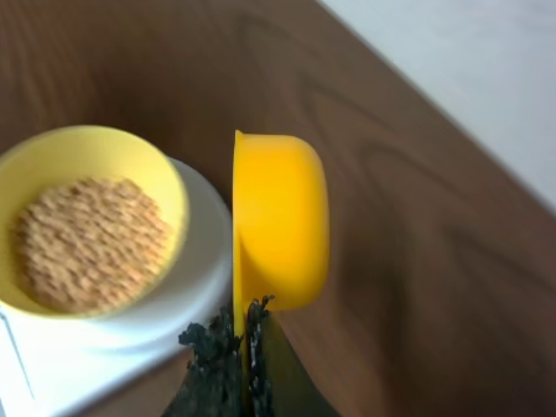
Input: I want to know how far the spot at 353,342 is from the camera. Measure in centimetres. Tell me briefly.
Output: It's roughly 29.5 cm from the lens.
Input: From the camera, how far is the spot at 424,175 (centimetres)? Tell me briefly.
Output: 38.4 cm from the camera.
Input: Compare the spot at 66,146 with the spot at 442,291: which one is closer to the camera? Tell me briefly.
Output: Should be the spot at 66,146.
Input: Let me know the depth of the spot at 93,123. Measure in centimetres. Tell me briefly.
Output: The spot at 93,123 sits about 34.0 cm away.
